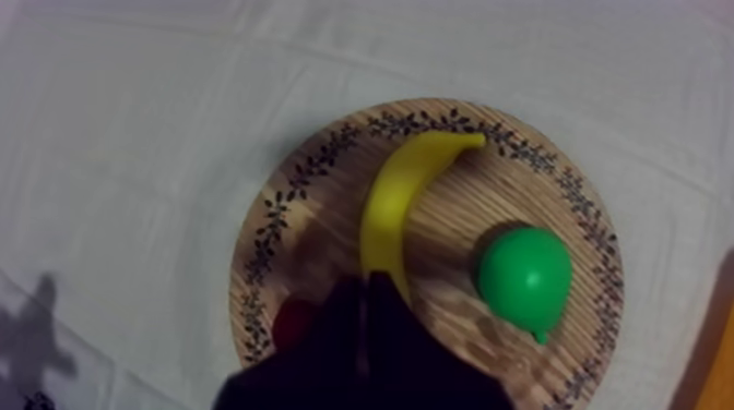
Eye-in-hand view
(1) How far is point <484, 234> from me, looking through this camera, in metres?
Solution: 0.313 metres
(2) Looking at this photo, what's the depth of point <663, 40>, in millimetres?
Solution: 319 millimetres
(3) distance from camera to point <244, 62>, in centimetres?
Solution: 34.8 centimetres
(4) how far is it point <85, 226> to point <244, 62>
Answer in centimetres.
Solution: 22.4 centimetres
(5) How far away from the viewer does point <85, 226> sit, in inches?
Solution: 13.6 inches
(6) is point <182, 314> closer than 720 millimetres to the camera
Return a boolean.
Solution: true
